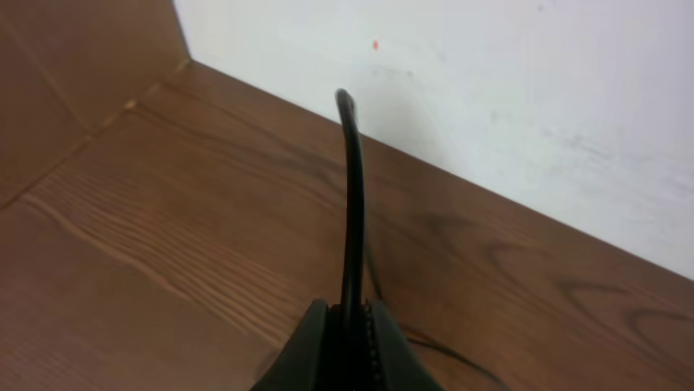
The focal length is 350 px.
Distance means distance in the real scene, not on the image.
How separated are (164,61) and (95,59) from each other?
118 mm

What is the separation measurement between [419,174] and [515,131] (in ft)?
0.514

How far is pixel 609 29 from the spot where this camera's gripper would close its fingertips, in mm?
392

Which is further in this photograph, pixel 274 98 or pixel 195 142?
pixel 274 98

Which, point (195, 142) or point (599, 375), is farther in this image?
point (195, 142)

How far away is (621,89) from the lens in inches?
14.33

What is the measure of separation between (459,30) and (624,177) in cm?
27.8

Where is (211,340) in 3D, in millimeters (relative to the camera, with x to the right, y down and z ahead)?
(-160, 168, 407)

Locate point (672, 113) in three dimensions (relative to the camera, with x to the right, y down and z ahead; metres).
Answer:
(0.333, -0.085, 0.360)

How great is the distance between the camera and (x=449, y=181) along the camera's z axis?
0.562 meters

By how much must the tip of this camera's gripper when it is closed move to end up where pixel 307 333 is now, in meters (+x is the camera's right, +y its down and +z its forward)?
(-0.008, -0.005, -0.021)

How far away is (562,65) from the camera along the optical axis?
1.227ft

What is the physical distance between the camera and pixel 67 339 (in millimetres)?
393

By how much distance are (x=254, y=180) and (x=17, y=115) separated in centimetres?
30.2

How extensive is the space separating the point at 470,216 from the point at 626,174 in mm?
198

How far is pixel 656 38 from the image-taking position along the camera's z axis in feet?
1.049

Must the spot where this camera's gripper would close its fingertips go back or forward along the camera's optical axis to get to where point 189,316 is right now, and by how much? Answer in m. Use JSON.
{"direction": "forward", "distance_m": 0.323}

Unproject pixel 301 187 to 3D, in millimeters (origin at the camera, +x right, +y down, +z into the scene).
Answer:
(-71, -13, 530)

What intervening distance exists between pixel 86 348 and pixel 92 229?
15.2 cm

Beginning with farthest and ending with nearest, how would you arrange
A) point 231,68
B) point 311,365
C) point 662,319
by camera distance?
1. point 231,68
2. point 662,319
3. point 311,365

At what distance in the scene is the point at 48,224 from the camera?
1.515ft

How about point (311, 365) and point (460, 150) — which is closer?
point (311, 365)

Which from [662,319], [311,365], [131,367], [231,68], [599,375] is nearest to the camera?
[311,365]

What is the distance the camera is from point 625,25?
1.061 ft

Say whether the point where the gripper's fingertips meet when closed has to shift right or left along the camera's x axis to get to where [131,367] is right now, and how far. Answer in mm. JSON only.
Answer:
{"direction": "left", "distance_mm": 239}

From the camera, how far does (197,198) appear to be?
0.505 metres

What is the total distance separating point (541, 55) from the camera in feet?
1.233
